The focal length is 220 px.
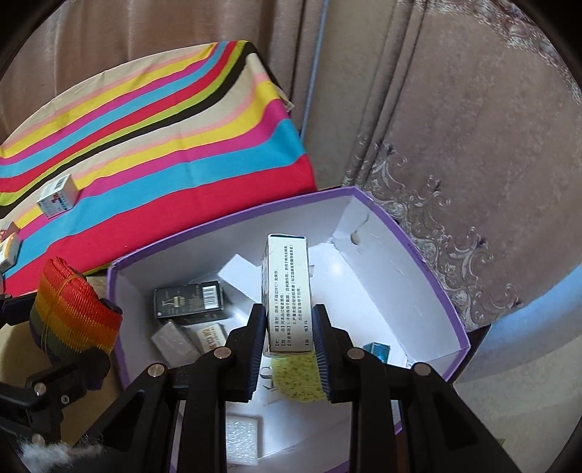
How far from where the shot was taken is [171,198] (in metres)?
0.238

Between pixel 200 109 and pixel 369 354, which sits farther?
pixel 200 109

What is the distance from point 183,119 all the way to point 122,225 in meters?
0.279

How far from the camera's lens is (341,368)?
0.074 meters

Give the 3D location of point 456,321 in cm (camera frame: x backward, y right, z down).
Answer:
(-18.2, 18.3, 7.4)

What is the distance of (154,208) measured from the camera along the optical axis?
0.227m

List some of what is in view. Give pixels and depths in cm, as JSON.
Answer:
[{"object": "purple box", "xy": [437, 284], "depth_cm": 20.4}, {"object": "tall white medicine carton", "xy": [289, 291], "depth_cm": 12.4}, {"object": "black carton", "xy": [189, 300], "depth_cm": 24.0}]

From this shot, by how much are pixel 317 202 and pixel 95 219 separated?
28.9 cm

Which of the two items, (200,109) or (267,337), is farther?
(200,109)

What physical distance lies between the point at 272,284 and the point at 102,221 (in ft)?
0.800

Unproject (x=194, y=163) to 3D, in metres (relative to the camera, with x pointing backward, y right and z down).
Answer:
(-0.280, -0.130, -0.126)

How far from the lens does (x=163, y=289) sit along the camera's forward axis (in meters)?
0.241

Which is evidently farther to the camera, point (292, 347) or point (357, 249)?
point (357, 249)

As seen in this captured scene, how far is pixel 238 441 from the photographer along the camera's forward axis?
0.179 meters

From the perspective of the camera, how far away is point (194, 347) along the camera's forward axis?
0.217 metres

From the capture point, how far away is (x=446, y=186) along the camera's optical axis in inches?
25.01

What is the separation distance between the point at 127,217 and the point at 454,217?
36.02 inches

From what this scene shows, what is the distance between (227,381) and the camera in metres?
0.068
